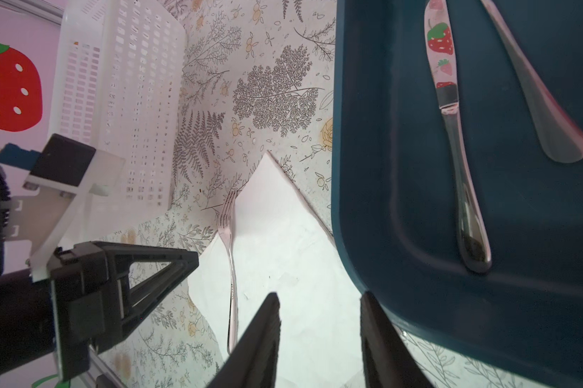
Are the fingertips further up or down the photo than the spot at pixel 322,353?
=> Up.
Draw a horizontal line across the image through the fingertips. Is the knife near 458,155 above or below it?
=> Above.
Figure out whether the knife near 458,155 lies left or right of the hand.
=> Right.
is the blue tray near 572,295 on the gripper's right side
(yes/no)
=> Yes.
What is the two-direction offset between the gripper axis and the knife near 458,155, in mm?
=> Right: 91 millimeters, up: 27 millimeters.
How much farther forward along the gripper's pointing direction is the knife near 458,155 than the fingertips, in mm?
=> About 78 millimeters.
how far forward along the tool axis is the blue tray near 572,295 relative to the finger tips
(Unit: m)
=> About 0.017 meters.
